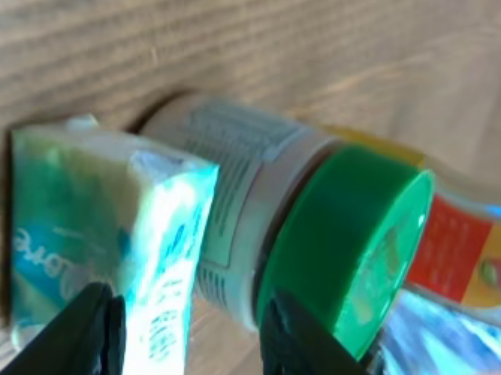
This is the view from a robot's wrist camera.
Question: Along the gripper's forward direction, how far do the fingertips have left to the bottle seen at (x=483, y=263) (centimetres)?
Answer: ~8.0 centimetres

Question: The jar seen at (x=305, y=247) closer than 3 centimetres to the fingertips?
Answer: no

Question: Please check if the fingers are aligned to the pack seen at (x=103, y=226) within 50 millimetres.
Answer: yes

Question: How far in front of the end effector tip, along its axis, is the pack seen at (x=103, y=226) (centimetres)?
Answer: ~2.1 centimetres

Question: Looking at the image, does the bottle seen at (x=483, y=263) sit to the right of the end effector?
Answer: yes

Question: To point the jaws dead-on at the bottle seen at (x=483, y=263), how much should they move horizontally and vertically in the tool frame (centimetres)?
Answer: right 12.0 centimetres, down 5.8 centimetres

